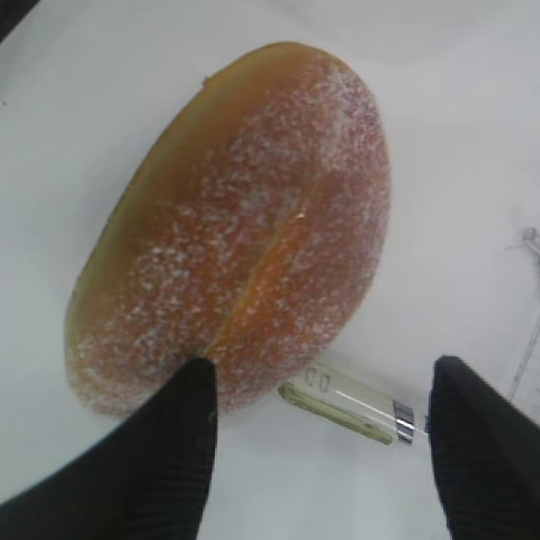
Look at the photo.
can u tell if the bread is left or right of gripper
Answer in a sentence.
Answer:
I'm going with left.
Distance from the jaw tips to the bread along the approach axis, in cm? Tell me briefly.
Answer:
Around 0.9 cm to go.
